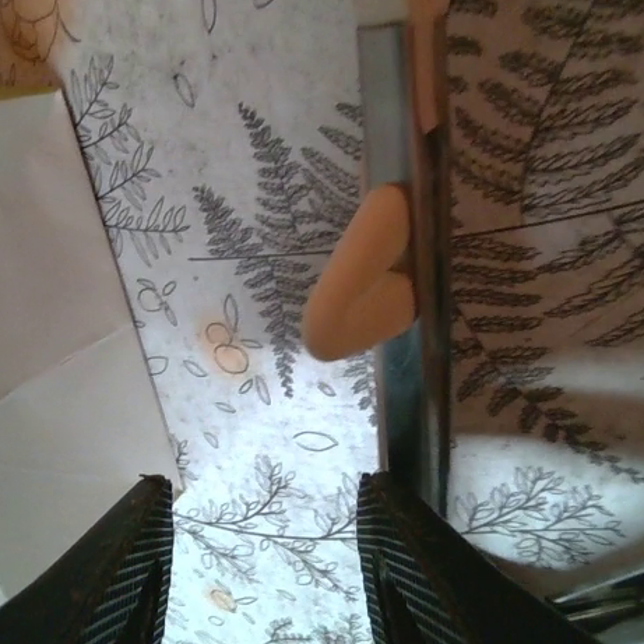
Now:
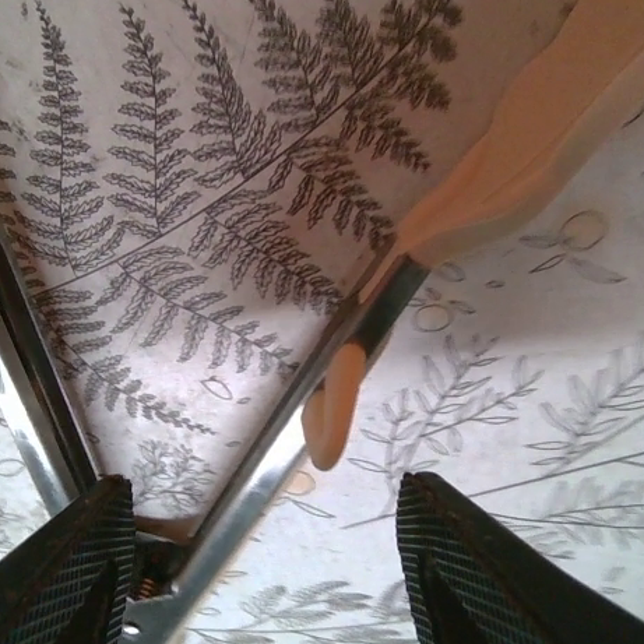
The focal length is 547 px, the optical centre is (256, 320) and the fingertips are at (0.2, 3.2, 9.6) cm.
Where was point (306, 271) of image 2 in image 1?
out of view
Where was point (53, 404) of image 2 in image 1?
[441, 392]
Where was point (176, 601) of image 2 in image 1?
out of view
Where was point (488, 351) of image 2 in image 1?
out of view
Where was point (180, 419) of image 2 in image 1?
[604, 455]
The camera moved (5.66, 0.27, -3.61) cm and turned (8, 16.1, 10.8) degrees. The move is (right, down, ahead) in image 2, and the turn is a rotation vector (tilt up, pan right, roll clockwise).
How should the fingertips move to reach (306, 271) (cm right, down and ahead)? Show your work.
In image 1: out of view, so can't triangulate
Estimated depth ~ 12.0 cm
Right of the camera = (x - centre x) * depth / focal length = (306 - 256) * 12.0 / 547 = 1.1 cm
Down from the camera = (y - centre y) * depth / focal length = (271 - 320) * 12.0 / 547 = -1.1 cm
Offset = (right, down, depth) - fingertips = (1.1, -1.1, 12.0) - (0.2, 3.2, 9.6) = (0.9, -4.3, 2.4) cm
Would closing now pinch that exact spot? no
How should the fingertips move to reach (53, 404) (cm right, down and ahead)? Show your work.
In image 1: (441, 392)
Lens distortion: small
With the camera's turn undone = (441, 392) rotated by (-8, -16.1, -10.8) degrees = (300, 444)
Disparity in x = 300 - 53 = 247 px
Pixels from centre = 300 - 256 = 44 px
Depth = (focal length * move right - pixels from centre * move ahead) / disparity = (547 * 5.66 - 44 * (-3.61)) / 247 = (3096.02 - (-158.84)) / 247 = 3254.86 / 247 = 13.2 cm
Right of the camera = (x - centre x) * depth / focal length = (53 - 256) * 13.2 / 547 = -4.9 cm
Down from the camera = (y - centre y) * depth / focal length = (404 - 320) * 13.2 / 547 = 2.0 cm
Offset = (right, down, depth) - fingertips = (-4.9, 2.0, 13.2) - (0.2, 3.2, 9.6) = (-5.1, -1.2, 3.6) cm
Would closing now pinch that exact spot? no
